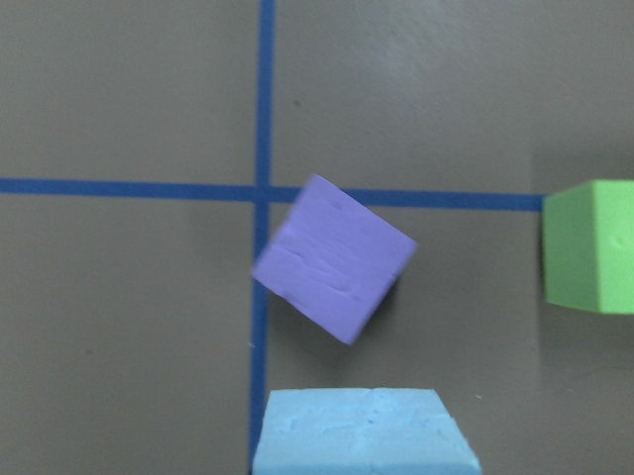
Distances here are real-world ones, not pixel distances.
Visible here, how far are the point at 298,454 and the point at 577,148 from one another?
0.244 meters

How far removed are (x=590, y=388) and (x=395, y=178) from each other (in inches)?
6.52

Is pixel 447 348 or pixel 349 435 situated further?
pixel 447 348

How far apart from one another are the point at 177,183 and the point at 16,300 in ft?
0.430

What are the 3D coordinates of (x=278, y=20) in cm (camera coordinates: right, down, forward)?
(-2.4, -13.6, 28.8)

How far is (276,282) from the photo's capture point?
22.2 centimetres

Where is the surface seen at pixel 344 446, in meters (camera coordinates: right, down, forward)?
(0.007, 0.055, 0.119)

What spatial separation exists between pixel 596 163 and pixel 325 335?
0.190 meters

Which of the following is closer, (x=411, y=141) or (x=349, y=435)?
(x=349, y=435)

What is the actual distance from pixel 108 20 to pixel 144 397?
9.63 inches

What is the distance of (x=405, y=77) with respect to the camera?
28.0 centimetres

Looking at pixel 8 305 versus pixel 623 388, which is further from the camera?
pixel 8 305

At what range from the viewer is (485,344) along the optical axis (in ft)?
0.881

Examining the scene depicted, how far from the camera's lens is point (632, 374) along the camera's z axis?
260mm

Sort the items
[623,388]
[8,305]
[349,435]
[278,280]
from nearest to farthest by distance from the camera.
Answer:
[349,435] < [278,280] < [623,388] < [8,305]

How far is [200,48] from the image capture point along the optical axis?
292mm

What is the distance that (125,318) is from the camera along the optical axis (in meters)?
0.289

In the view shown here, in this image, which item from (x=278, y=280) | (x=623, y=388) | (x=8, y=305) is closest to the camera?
(x=278, y=280)

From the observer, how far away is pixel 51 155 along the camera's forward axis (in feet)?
0.977

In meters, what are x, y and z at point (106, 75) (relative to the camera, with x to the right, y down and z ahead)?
(-0.137, -0.104, 0.297)

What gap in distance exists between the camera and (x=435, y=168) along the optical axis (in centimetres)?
27.6

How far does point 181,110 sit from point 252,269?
0.112 m

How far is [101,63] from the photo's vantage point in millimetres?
298
